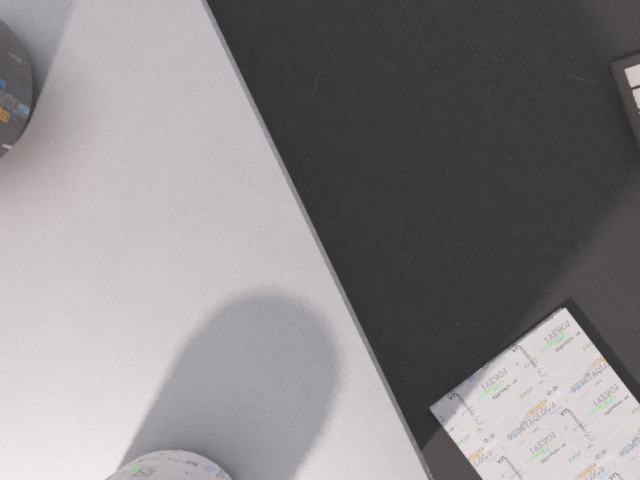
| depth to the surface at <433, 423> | 106.5 cm |
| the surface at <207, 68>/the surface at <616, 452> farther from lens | The surface at <616, 452> |
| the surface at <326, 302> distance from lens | 59.2 cm |
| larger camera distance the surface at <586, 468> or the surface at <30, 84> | The surface at <586, 468> |
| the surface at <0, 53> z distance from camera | 54.4 cm |
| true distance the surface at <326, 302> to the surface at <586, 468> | 52.1 cm |
